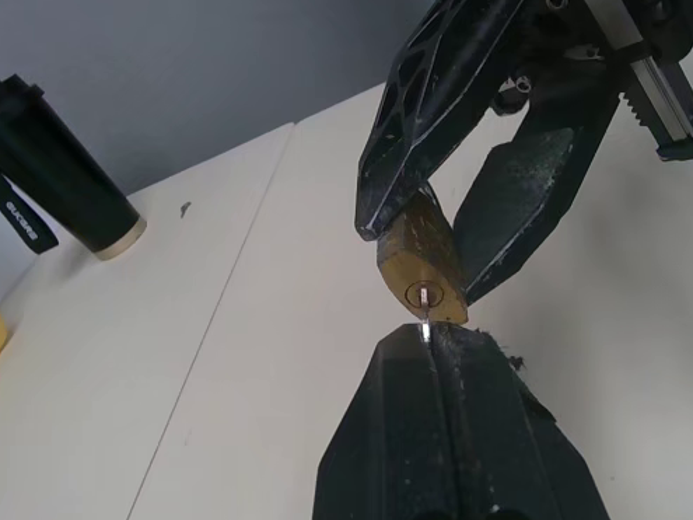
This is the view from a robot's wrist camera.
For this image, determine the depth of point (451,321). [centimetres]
About 10.8 cm
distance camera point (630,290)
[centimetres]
About 22.9 cm
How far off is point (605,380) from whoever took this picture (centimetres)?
About 20.5 cm
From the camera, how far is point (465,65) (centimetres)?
About 10.8 cm
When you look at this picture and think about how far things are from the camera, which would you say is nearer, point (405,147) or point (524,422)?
Point (524,422)
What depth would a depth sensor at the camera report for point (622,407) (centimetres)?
About 19.4 cm
